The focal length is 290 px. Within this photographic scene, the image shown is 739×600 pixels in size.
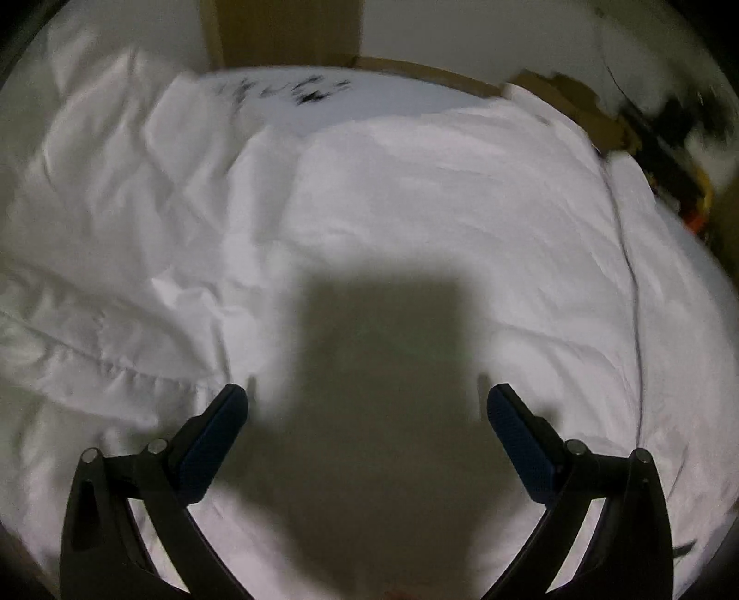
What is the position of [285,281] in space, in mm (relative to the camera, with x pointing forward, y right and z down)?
(131, -42, -12)

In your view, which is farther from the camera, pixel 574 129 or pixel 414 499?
pixel 574 129

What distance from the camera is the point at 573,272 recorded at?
0.14 metres

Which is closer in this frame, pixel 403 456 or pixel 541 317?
pixel 403 456

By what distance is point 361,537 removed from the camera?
9.0cm

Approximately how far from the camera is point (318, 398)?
11.3 centimetres

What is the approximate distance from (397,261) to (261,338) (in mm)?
75

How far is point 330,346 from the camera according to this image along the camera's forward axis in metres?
0.12

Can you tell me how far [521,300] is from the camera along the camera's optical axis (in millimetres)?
136

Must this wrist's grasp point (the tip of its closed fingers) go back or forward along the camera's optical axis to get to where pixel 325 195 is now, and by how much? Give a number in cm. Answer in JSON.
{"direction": "forward", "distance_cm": 2.6}

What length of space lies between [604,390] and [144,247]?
1.051 feet

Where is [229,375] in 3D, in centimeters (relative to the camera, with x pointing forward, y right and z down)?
(11.1, -6.4, 3.0)

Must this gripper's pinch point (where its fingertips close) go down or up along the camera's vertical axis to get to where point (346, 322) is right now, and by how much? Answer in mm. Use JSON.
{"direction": "up", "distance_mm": 29}

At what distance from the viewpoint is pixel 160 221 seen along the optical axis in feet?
0.52

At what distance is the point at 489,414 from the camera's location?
0.329 feet

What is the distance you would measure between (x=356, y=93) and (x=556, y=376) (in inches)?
12.64

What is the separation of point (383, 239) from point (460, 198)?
60 mm

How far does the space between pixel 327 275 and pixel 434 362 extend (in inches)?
2.55

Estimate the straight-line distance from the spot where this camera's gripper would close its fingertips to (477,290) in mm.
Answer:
69

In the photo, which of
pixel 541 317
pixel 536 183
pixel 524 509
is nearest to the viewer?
pixel 524 509

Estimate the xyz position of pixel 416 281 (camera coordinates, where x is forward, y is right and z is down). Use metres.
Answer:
(0.137, 0.021, -0.012)

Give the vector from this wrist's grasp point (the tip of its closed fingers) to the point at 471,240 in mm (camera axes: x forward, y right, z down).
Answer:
(19, 54, -73)

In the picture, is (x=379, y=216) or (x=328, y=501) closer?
(x=328, y=501)

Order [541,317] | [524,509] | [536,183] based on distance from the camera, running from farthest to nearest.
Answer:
[536,183] > [541,317] > [524,509]

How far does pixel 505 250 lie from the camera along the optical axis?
0.482 ft

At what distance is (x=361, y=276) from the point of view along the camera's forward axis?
13.5 cm

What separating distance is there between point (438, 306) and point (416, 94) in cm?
26.2
